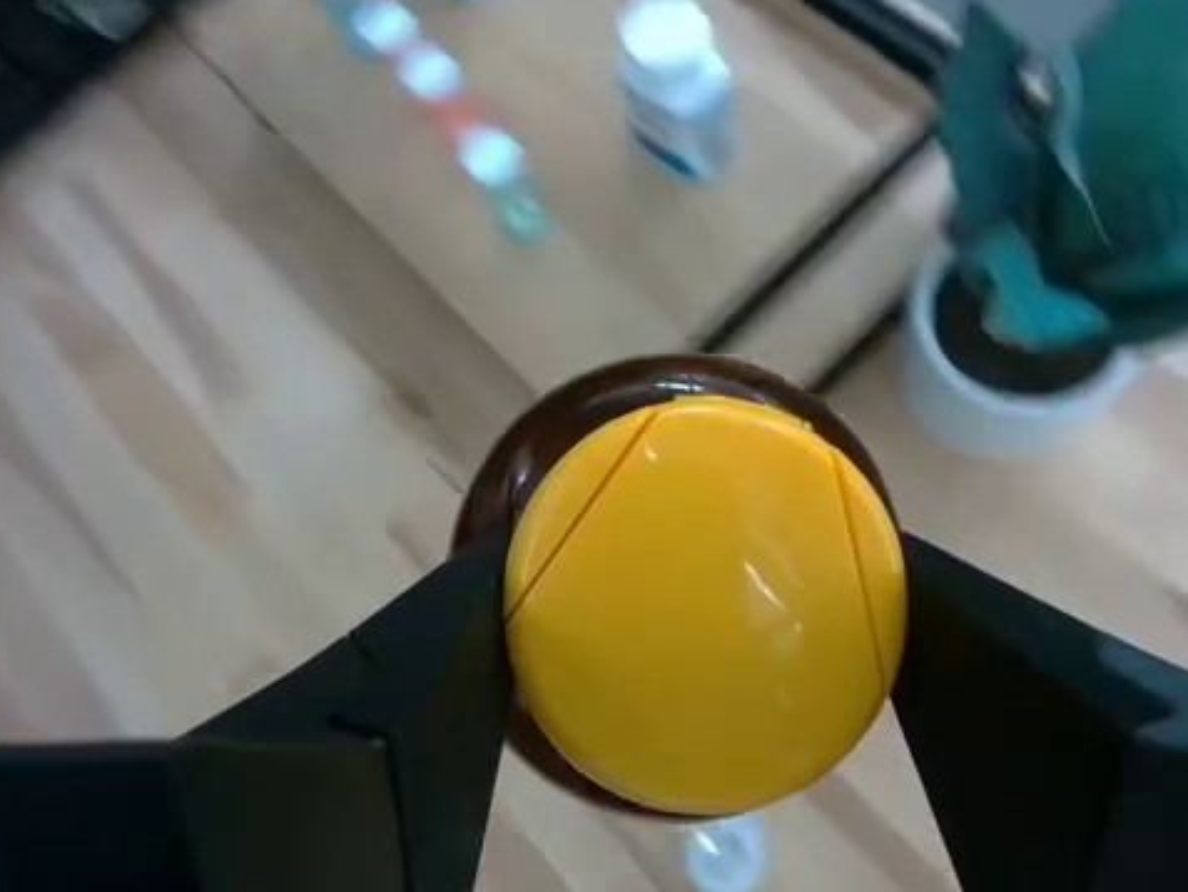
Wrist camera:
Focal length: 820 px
Does the yellow cap at <708, 569> come in wider than 7.5 centimetres? Answer yes or no.
=> no
Which way, closer to the camera or farther from it, must the white cap at <427, 68> be carried to arrive at the yellow cap at <708, 569>?
=> closer
To end up at the white cap at <427, 68>, should the yellow cap at <708, 569> be nudged left or right?
=> left
From the yellow cap at <708, 569>, is the white cap at <427, 68> down or up in the frame?
=> up
